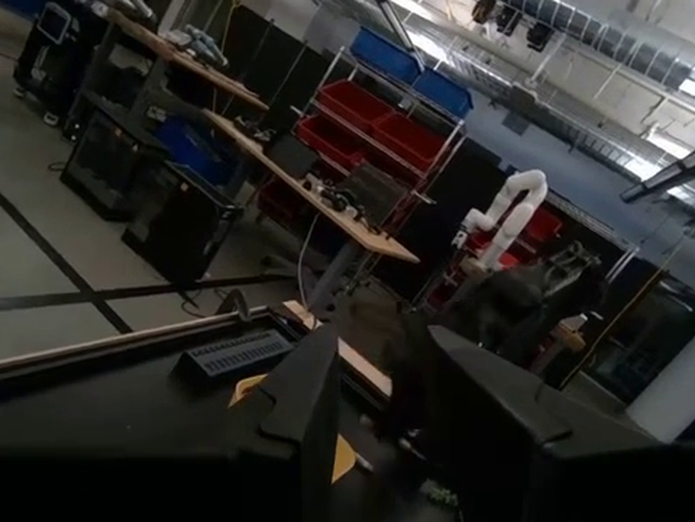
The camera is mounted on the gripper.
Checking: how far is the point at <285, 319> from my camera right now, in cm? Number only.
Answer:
89
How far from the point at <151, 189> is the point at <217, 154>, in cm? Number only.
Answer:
86
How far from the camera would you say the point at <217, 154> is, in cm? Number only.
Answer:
358
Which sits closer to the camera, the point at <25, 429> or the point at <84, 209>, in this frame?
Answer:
point at <25, 429>
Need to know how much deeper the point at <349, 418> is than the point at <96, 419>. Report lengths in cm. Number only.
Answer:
28
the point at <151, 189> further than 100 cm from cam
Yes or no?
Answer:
Yes
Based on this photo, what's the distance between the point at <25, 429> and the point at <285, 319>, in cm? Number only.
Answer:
51
